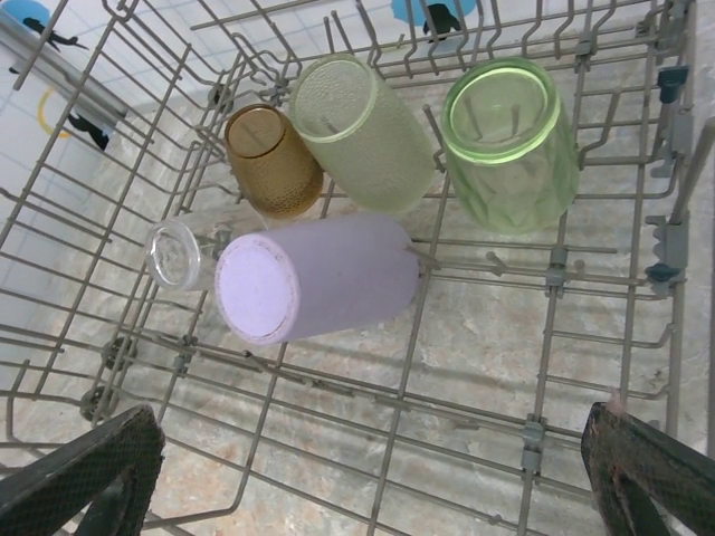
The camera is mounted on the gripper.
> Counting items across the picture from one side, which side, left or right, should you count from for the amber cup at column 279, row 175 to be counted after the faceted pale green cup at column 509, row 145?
Right.
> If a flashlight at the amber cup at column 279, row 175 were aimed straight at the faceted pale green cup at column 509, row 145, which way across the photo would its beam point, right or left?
Right.
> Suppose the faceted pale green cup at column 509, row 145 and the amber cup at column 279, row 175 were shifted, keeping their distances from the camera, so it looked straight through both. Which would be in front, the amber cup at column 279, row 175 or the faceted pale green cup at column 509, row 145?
The faceted pale green cup.
